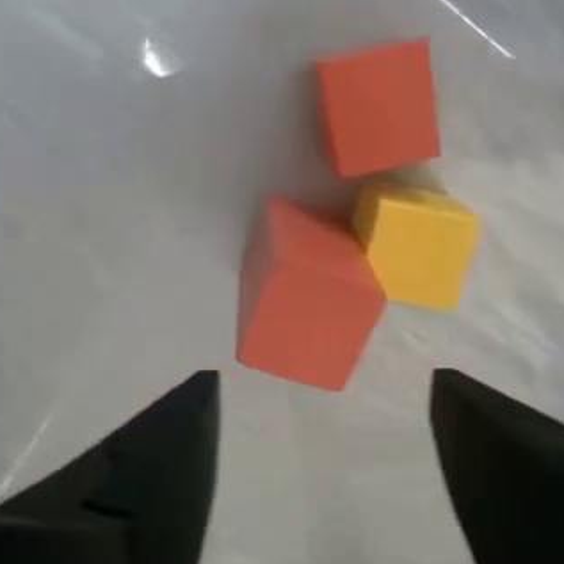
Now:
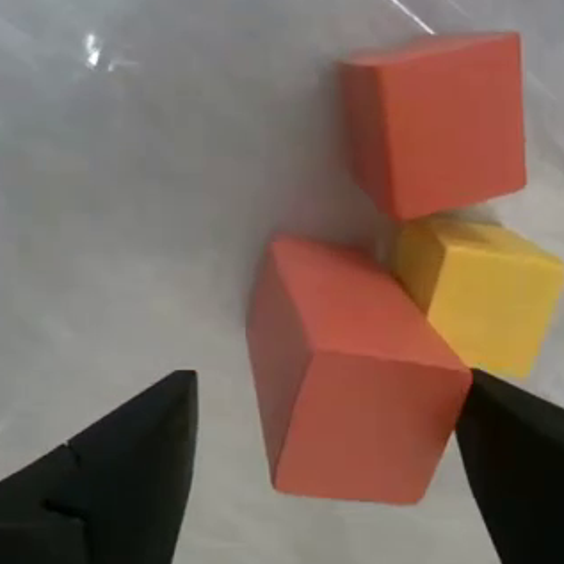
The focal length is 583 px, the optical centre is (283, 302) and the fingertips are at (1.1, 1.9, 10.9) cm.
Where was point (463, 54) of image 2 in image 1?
[388, 54]
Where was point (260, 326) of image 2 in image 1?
[249, 268]
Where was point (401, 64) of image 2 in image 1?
[343, 62]
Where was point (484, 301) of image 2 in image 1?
[410, 246]
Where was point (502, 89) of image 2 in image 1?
[419, 79]
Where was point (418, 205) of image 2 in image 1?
[356, 169]
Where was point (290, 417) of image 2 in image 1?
[254, 315]
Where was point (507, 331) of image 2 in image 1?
[432, 271]
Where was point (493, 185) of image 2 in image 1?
[414, 154]
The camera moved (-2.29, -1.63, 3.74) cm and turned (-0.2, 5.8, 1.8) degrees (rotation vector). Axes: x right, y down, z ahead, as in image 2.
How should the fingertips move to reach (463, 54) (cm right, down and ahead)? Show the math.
Same point in image 1: (388, 54)
Lens distortion: small
With the camera's turn undone = (388, 54) rotated by (0.2, -5.8, -1.8) degrees = (320, 52)
Disparity in x = 320 − 463 = -143 px
Pixels from centre = 320 − 283 = 37 px
Depth = (focal length × move right − pixels from centre × move ahead) ÷ disparity = (583 × (-2.29) − 37 × 3.74) ÷ (-143) = (-1335.07 − 138.38) ÷ (-143) = -1473.45 ÷ (-143) = 10.3 cm
Right of the camera = (x − centre x) × depth ÷ focal length = (463 − 283) × 10.3 ÷ 583 = 3.2 cm
Down from the camera = (y − centre y) × depth ÷ focal length = (54 − 302) × 10.3 ÷ 583 = -4.4 cm
From the fingertips = (right, down, depth) − fingertips = (3.2, -4.4, 10.3) − (1.1, 1.9, 10.9) = (2.1, -6.3, -0.6) cm
Between the fingers? no
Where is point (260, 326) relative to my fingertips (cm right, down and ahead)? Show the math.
Same point in image 1: (249, 268)
Lens distortion: small
With the camera's turn undone = (249, 268) rotated by (0.2, -5.8, -1.8) degrees = (188, 268)
Disparity in x = 188 − 260 = -72 px
Pixels from centre = 188 − 283 = -95 px
Depth = (focal length × move right − pixels from centre × move ahead) ÷ disparity = (583 × (-2.29) − (-95) × 3.74) ÷ (-72) = (-1335.07 − (-355.3)) ÷ (-72) = -979.77 ÷ (-72) = 13.6 cm
Right of the camera = (x − centre x) × depth ÷ focal length = (260 − 283) × 13.6 ÷ 583 = -0.5 cm
Down from the camera = (y − centre y) × depth ÷ focal length = (326 − 302) × 13.6 ÷ 583 = 0.6 cm
From the fingertips = (right, down, depth) − fingertips = (-0.5, 0.6, 13.6) − (1.1, 1.9, 10.9) = (-1.6, -1.3, 2.7) cm
Between the fingers? no
